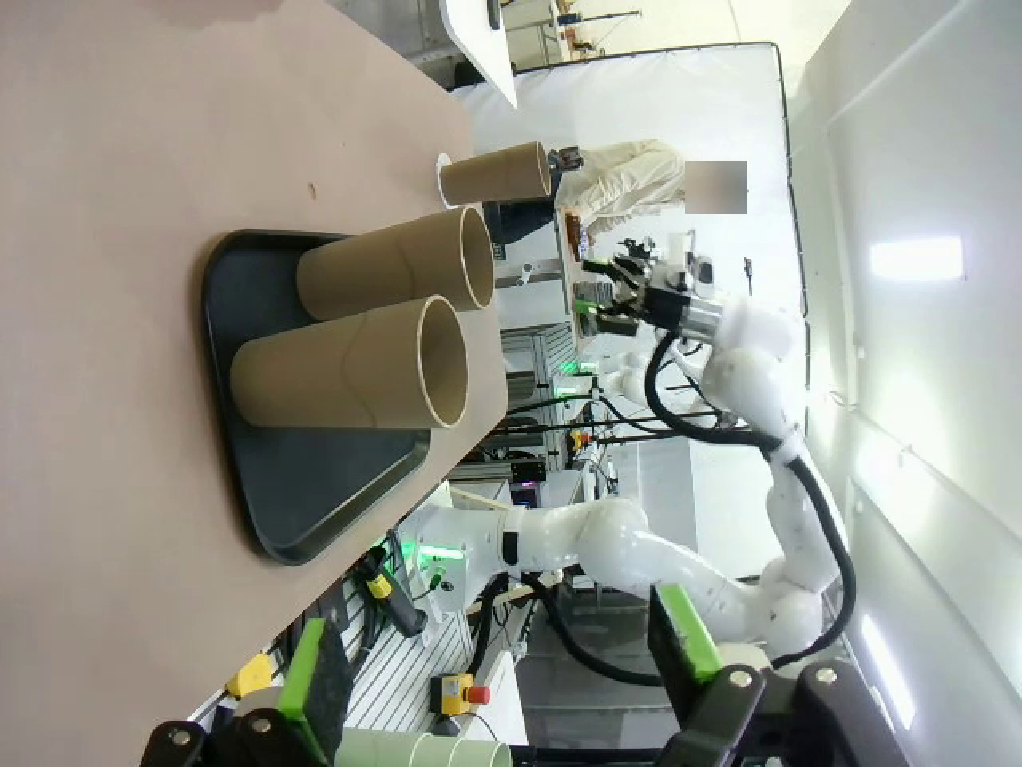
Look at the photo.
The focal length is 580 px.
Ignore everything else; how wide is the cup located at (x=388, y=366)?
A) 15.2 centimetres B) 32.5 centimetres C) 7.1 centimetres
C) 7.1 centimetres
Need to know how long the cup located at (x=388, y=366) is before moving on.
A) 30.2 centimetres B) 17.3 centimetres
B) 17.3 centimetres
